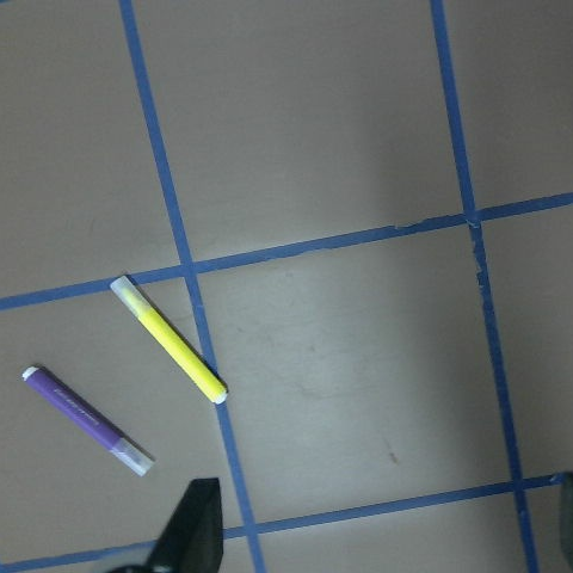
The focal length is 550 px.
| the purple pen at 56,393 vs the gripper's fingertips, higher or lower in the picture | higher |
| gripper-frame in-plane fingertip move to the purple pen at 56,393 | left: 260 millimeters, then down: 67 millimeters |
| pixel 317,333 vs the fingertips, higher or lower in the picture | higher |
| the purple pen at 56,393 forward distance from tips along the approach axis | 304 millimeters |
